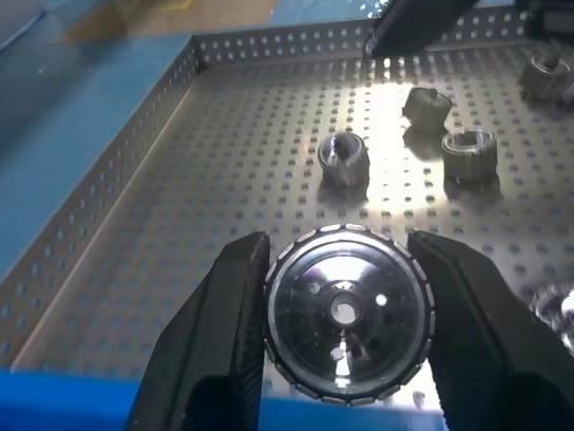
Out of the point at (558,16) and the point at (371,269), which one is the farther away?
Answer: The point at (558,16) sits farther back.
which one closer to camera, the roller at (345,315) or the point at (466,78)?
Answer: The roller at (345,315) is the nearer one.
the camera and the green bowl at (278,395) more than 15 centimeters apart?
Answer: I don't see the green bowl anywhere in the frame.
